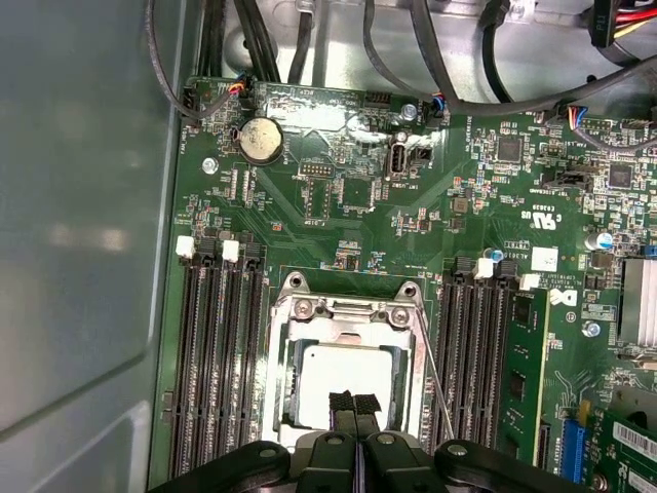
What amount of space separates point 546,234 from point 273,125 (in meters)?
0.145

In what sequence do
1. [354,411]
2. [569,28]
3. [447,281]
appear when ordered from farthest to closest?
[569,28] → [447,281] → [354,411]

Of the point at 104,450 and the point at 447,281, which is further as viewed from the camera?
the point at 447,281

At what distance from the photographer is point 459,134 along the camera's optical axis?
201mm

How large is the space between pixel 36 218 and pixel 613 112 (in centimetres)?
26.4

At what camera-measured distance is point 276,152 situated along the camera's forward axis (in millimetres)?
193

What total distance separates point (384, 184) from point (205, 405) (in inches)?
5.39

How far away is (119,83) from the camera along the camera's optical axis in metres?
0.143

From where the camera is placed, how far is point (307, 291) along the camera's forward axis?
19.7 cm

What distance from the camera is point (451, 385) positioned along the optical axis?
0.647 ft

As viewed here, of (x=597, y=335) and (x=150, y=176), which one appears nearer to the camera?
(x=150, y=176)

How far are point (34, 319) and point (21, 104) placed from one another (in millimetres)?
56

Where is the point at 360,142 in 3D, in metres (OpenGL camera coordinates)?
(0.016, 0.054, -0.200)

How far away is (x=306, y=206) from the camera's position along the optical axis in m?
0.199

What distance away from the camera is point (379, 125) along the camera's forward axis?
200mm

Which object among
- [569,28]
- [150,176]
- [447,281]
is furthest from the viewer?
[569,28]

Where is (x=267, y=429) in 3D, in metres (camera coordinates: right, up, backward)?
(-0.030, -0.086, -0.195)

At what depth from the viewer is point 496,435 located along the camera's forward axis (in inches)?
7.66

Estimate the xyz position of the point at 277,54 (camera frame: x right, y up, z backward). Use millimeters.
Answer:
(-27, 106, -216)

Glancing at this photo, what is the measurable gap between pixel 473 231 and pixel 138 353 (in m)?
0.167

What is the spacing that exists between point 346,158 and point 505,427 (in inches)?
5.86

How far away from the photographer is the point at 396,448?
10.6 cm
